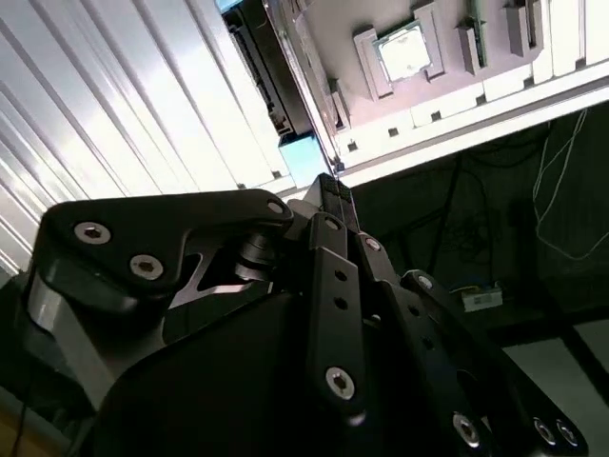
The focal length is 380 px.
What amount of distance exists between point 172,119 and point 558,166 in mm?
1317

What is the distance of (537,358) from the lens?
155.1cm

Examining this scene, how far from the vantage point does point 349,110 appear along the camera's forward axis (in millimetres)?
333

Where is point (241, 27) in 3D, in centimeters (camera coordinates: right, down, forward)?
(-2.8, -9.0, 16.8)

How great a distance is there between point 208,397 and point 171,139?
343 mm

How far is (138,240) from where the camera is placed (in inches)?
3.05

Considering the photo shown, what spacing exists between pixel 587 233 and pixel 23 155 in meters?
1.67

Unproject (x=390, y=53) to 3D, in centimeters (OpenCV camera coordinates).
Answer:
(6.9, -13.6, 29.5)

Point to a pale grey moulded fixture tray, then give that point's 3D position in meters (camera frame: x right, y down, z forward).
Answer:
[333,23], at (0.024, -0.160, 0.295)

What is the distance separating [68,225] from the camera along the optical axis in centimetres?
7.2

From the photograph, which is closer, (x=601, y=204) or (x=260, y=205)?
(x=260, y=205)

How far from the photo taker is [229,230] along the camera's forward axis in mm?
100

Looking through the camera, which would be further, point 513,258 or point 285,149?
point 513,258

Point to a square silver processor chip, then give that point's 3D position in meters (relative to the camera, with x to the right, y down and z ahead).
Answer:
(404, 52), at (0.080, -0.137, 0.294)

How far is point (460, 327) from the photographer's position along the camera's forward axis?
4.18 inches

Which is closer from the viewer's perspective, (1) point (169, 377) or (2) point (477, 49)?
(1) point (169, 377)

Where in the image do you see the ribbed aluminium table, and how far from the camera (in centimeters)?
(144, 95), 34.2 centimeters

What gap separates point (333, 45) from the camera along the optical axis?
0.30 m

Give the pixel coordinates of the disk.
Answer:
(303,157)

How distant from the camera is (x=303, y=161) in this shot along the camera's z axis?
199 millimetres

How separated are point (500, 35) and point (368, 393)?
12.59 inches
